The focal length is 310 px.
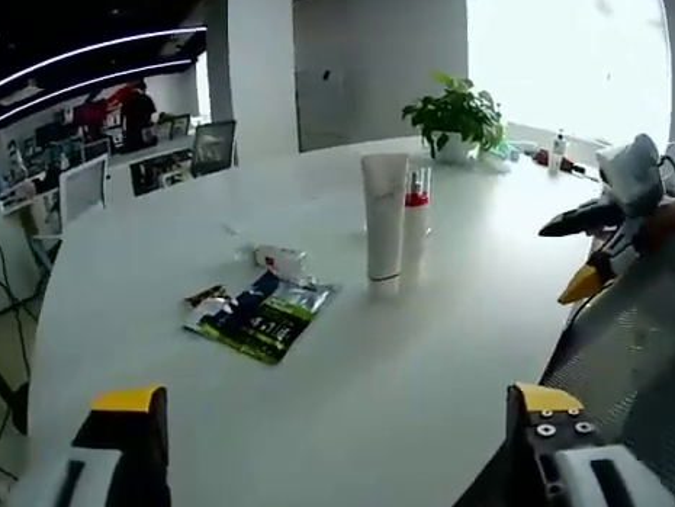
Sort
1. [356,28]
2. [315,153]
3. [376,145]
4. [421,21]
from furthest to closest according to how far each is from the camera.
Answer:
1. [356,28]
2. [421,21]
3. [376,145]
4. [315,153]

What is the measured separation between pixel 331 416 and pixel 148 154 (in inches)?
103.71

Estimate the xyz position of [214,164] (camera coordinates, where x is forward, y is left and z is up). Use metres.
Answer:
(2.051, 0.904, 0.646)

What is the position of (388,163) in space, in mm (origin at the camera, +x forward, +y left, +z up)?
(320, -55, 98)

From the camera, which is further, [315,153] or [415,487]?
[315,153]

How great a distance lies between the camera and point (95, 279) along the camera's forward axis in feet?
1.509

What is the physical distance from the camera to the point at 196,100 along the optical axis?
4874 mm

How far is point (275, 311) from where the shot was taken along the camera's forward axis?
0.378 m

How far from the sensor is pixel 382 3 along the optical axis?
2.414 m

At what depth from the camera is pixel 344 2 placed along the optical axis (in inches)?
107.80

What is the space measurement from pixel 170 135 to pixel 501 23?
3.674 meters

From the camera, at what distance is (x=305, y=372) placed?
0.298 meters

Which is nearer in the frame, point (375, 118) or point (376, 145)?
point (376, 145)

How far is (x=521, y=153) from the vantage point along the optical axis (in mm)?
1405

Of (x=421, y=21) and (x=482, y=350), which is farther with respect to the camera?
(x=421, y=21)

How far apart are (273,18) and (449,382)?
11.099ft

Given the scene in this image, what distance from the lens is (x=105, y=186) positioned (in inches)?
57.50

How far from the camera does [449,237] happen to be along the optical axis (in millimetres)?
549

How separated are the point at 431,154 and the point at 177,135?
3.198 meters

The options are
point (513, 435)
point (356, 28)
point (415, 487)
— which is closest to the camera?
point (513, 435)

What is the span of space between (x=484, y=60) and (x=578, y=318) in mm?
2594

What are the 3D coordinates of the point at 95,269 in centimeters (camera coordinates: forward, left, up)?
(49.2, 50.7, -3.4)

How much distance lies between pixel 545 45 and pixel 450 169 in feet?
6.120
